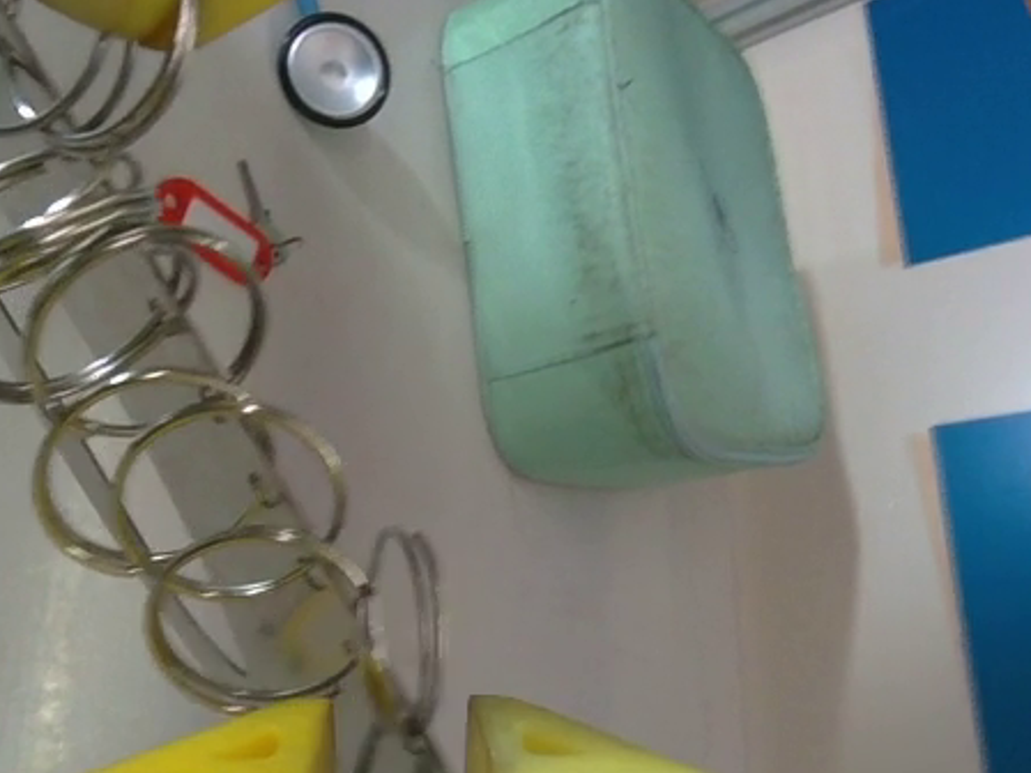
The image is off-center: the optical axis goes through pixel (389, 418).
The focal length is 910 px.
From the gripper camera's point of view, where exactly is the keys? Please answer with x, y, z in cm using the axes x right, y down, z forward.
-4.7, -7.4, 33.1
Relative to the camera, what is the 3D location of the small round silver disc? Give three values in cm along the axes x right, y down, z forward.
-2.2, -14.0, 35.9
